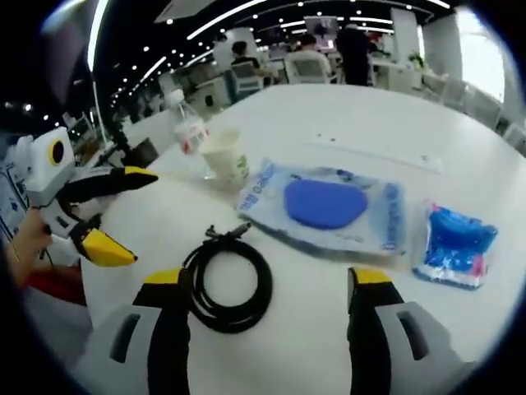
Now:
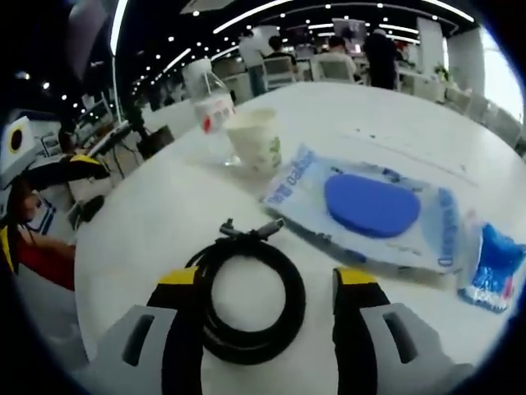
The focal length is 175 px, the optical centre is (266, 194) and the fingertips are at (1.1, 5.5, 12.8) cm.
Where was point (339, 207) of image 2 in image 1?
[295, 208]
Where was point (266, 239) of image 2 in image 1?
[239, 237]
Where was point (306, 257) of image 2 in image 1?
[271, 248]
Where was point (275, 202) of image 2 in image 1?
[245, 208]
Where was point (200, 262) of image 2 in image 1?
[193, 260]
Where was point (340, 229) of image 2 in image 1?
[296, 225]
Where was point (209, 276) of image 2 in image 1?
[201, 269]
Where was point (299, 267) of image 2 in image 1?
[266, 256]
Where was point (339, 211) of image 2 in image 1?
[295, 211]
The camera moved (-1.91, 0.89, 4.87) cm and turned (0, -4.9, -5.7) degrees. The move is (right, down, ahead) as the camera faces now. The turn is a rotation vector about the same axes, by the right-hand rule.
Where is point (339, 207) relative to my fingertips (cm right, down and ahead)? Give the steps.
Same point in image 1: (295, 208)
Lens distortion: too large to triangulate
Estimated depth ≈ 15.5 cm
Right of the camera ≈ 6.8 cm
Down from the camera ≈ 1.3 cm
From the fingertips = (right, down, depth) - fingertips = (6.8, 1.3, 15.5) - (1.1, 5.5, 12.8) = (5.7, -4.2, 2.7) cm
Between the fingers? no
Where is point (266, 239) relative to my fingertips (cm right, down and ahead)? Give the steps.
Same point in image 1: (239, 237)
Lens distortion: small
Corrected for the turn = (239, 237) rotated by (0, 4.9, 5.7) degrees = (250, 234)
Shift in x = 250 - 266 = -16 px
Pixels from centre = 250 - 266 = -16 px
Depth = (focal length * move right - pixels from centre * move ahead) / shift = (175 * (-1.91) - (-16) * 4.87) / (-16) = (-334.25 - (-77.92)) / (-16) = -256.33 / (-16) = 16.0 cm
Right of the camera = (x - centre x) * depth / focal length = (266 - 266) * 16.0 / 175 = 0.0 cm
Down from the camera = (y - centre y) * depth / focal length = (239 - 194) * 16.0 / 175 = 4.1 cm
From the fingertips = (right, down, depth) - fingertips = (0.0, 4.1, 16.0) - (1.1, 5.5, 12.8) = (-1.1, -1.4, 3.2) cm
Between the fingers? no
